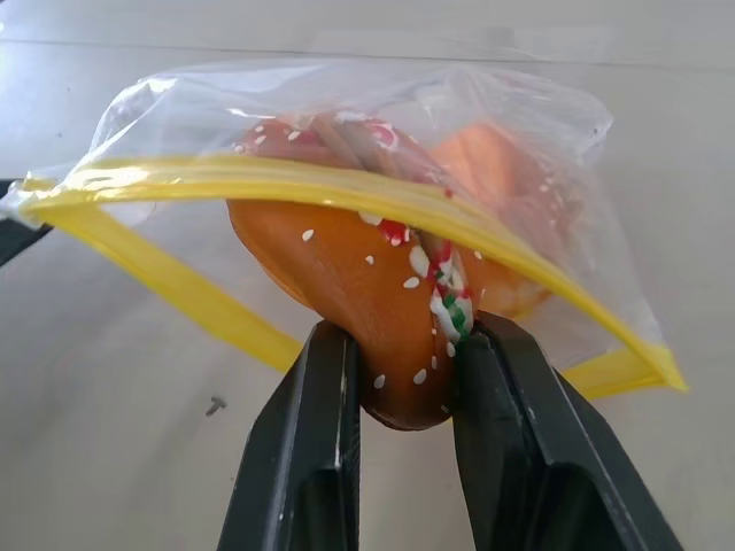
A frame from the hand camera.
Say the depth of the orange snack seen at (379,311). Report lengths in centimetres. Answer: roughly 7.4 cm
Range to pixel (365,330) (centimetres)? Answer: roughly 7.4 cm
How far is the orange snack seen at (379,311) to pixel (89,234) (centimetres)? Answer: roughly 6.6 cm
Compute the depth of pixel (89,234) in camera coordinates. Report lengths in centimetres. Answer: roughly 9.6 cm
